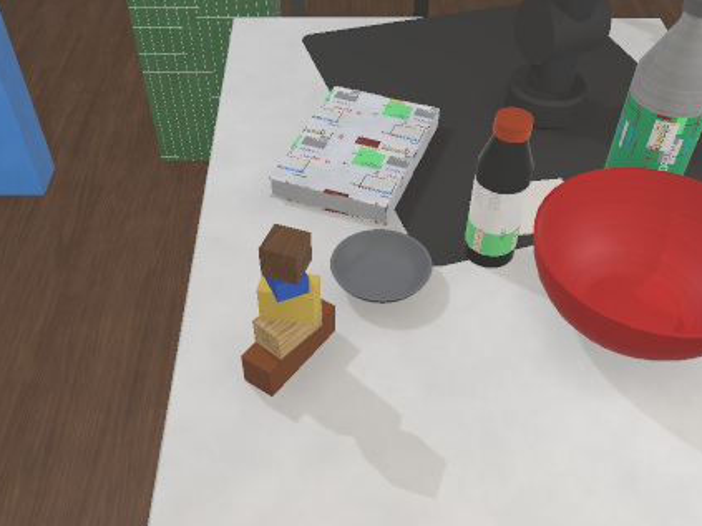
Q: Please estimate how far the block @ (286, 254) lies from the bowl @ (656, 263). Answer in cm.
A: 35.8 cm
Q: Distance of the bottle @ (500, 189) from the lens in cm?
A: 62.2 cm
Q: Depth to the bowl @ (656, 263), please. Answer in cm.
A: 67.5 cm
Q: Of the book @ (355, 155) and the block @ (286, 254), which lies nearer to the camera?
A: the block
Q: Estimate depth: the spot at (593, 292). Answer in cm.
A: 65.8 cm
Q: Measure the bottle @ (500, 189) to the book @ (355, 155), straight line. Answer in cm.
A: 19.2 cm
Q: Tell me if the spot at (198, 291) is nearer to the camera than 48 cm. (Y/N)
A: N
